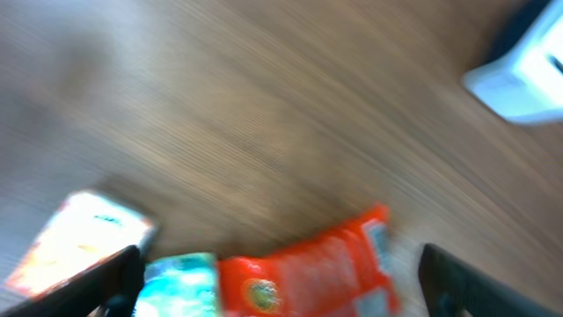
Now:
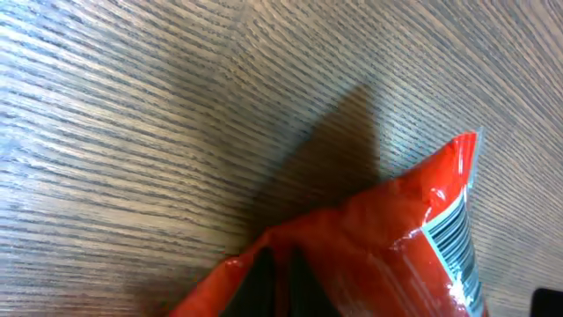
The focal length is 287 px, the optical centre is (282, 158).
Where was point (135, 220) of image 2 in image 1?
[257, 213]
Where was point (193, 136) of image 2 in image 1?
[280, 186]
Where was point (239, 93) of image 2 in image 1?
[295, 174]
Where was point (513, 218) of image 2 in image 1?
hidden
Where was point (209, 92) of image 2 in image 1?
[287, 173]
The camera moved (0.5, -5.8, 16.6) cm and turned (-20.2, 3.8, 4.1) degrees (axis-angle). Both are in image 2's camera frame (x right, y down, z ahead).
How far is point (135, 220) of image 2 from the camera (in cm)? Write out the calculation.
Match in image 1: (257, 213)
Lens distortion: small
Without the rotation = (257, 213) rotated by (20.2, -3.8, -4.1) degrees = (238, 113)
Parallax in y = 113 - 220 = -107 px
Pixels from centre = 113 - 158 = -45 px
Depth = (focal length × move down - pixels from centre × move ahead) / parallax = (287 × (-5.8) - (-45) × 16.6) / (-107) = (-1664.6 - (-747)) / (-107) = -917.6 / (-107) = 8.6 cm
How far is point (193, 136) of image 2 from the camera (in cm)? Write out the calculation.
Match in image 1: (280, 186)
Lens distortion: small
Without the rotation = (280, 186) rotated by (20.2, -3.8, -4.1) degrees = (259, 84)
Parallax in x = 259 - 193 = 66 px
Pixels from centre = 259 - 282 = -23 px
Depth = (focal length × move right - pixels from centre × move ahead) / parallax = (287 × 0.5 - (-23) × 16.6) / 66 = (143.5 - (-381.8)) / 66 = 525.3 / 66 = 8.0 cm
